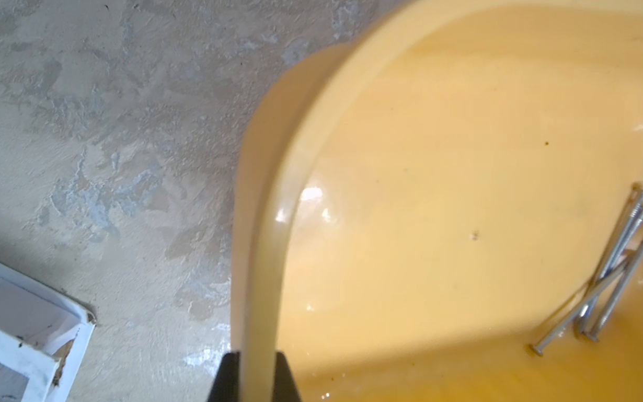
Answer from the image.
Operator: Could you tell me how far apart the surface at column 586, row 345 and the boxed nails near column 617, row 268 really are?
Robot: I'd say 4.2 centimetres.
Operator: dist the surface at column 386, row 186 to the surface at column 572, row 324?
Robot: Estimated: 14.8 centimetres.
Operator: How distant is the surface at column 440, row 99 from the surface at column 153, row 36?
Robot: Straight line: 14.9 centimetres.
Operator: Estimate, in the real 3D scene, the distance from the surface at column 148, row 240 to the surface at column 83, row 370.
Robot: Somewhere around 8.6 centimetres.
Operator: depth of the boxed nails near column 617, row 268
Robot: I'd estimate 22.2 centimetres.
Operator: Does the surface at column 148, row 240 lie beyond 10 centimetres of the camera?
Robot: yes
